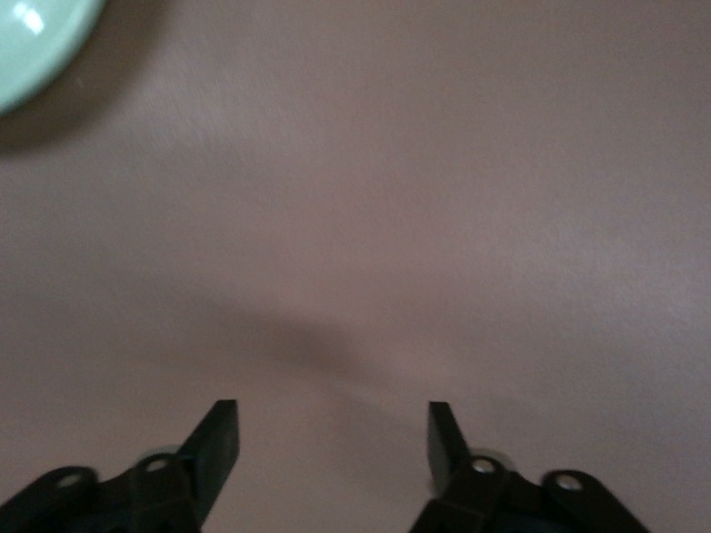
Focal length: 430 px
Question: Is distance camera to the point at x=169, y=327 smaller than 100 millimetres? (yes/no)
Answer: no

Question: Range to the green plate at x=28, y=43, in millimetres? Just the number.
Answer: 179

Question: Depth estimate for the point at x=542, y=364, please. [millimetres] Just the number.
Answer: 208

